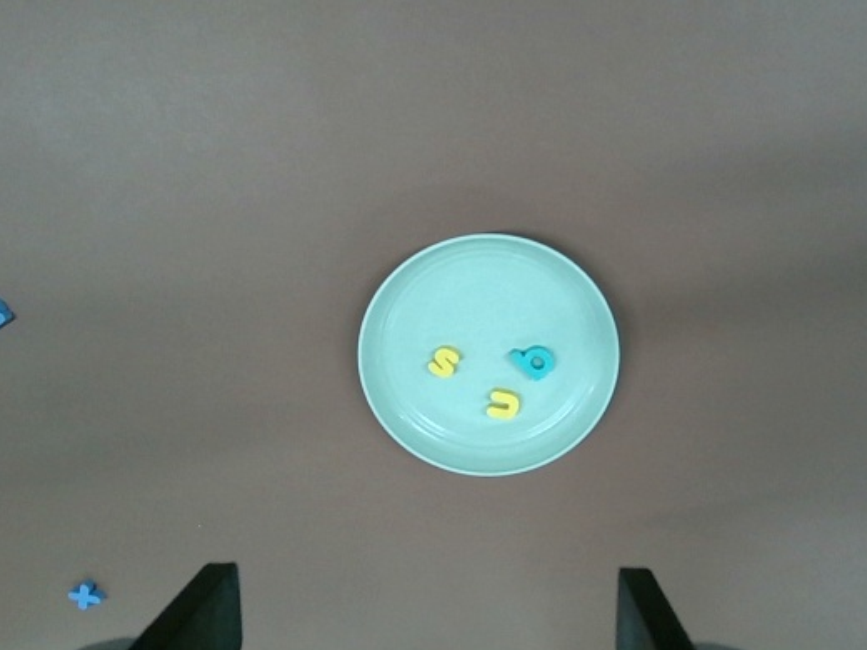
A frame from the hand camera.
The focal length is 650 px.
Quick check: width of the blue plate located at (491, 299)? In inches, please. 7.8
What's the z-distance of the blue plate located at (491, 299) from the camera? In inches, please. 19.6
